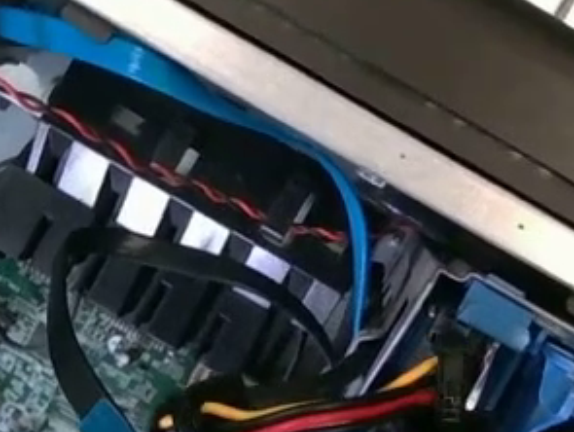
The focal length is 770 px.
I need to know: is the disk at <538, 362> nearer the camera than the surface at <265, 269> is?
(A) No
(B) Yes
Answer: B
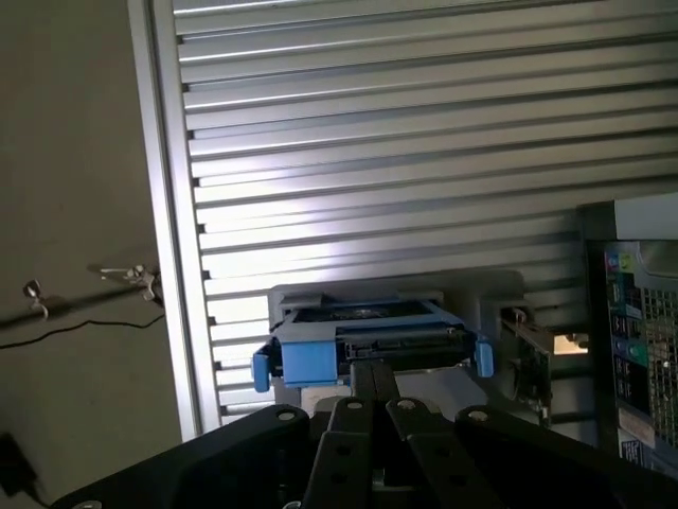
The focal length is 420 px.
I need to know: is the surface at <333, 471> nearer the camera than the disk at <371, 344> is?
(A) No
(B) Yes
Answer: B
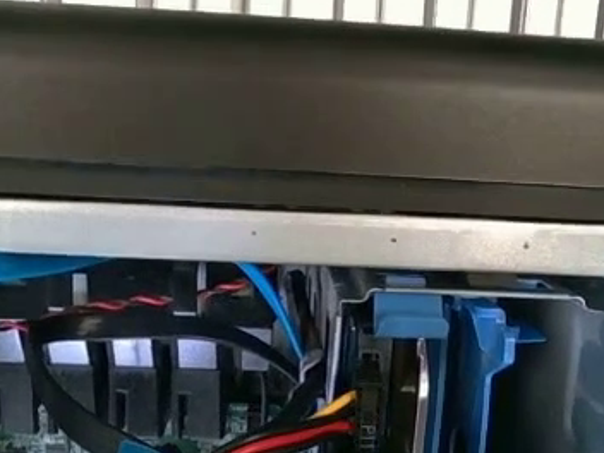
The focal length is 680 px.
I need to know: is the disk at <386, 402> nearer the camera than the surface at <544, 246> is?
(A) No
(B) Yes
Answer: A
